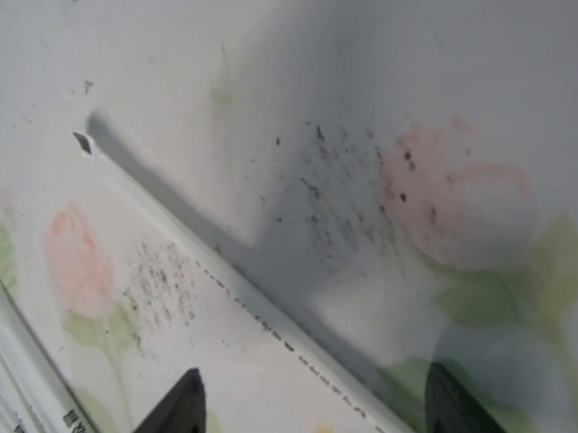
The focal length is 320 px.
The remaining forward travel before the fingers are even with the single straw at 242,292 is 3 centimeters.
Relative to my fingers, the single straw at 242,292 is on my left.
